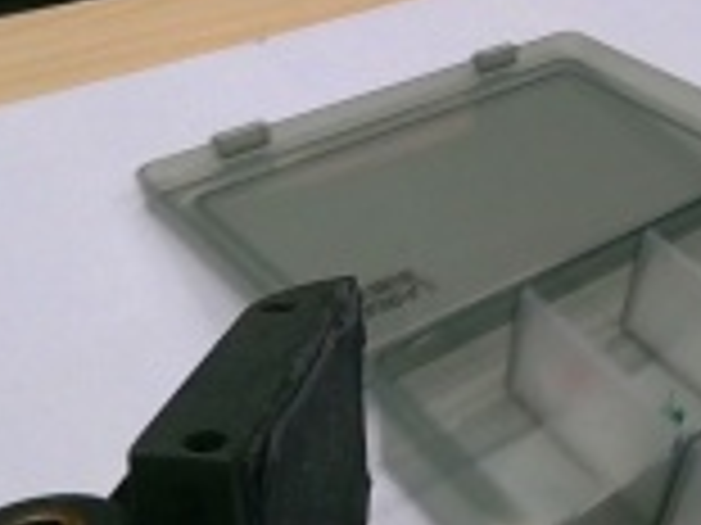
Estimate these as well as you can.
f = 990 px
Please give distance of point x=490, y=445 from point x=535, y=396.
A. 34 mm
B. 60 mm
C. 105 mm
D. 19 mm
D.

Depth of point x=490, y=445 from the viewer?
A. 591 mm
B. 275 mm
B.

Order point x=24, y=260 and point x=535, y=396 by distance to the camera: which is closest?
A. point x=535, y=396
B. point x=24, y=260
A.

